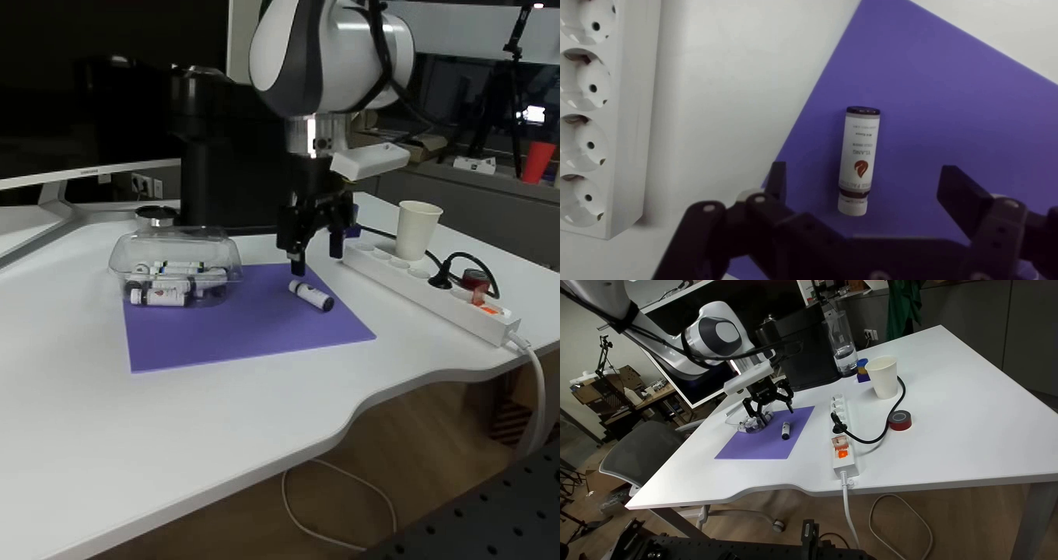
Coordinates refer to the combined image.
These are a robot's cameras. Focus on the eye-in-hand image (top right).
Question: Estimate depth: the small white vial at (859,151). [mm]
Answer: Approx. 196 mm.

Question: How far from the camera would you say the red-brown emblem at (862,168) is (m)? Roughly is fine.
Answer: Approx. 0.20 m.

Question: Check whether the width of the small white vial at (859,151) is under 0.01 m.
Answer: No.

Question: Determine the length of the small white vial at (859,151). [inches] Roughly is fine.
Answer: Approx. 3 in.

